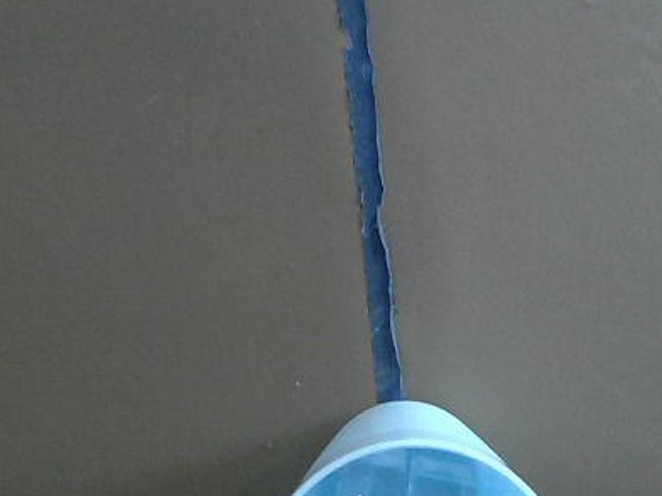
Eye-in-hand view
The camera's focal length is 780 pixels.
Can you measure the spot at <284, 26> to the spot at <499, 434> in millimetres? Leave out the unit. 158
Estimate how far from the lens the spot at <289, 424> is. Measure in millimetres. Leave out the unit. 271
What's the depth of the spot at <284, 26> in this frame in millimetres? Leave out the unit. 265
